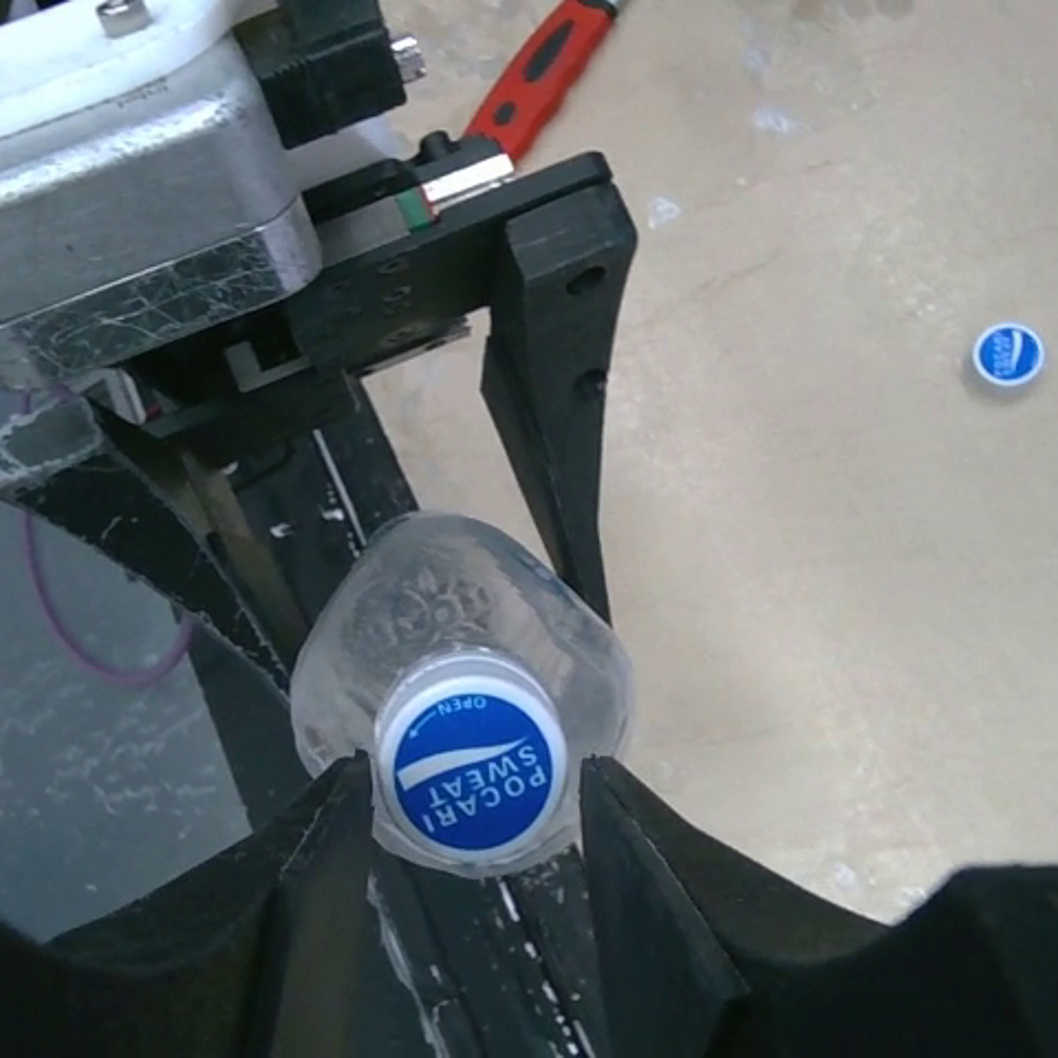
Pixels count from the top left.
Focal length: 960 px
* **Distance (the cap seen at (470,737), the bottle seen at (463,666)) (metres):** 0.011
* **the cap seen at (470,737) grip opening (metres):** 0.029
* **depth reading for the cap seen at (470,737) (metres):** 0.144
